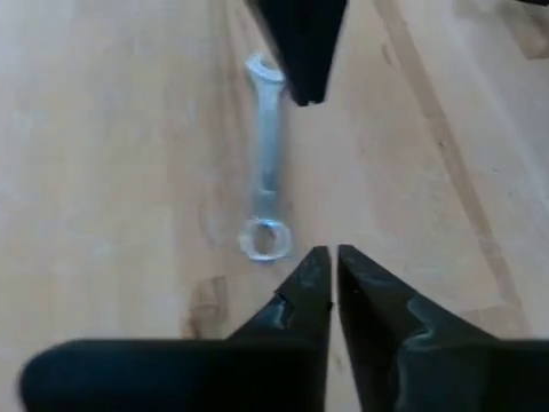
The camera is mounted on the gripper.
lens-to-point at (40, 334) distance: 5 inches
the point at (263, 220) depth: 6 inches
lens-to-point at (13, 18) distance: 8 inches
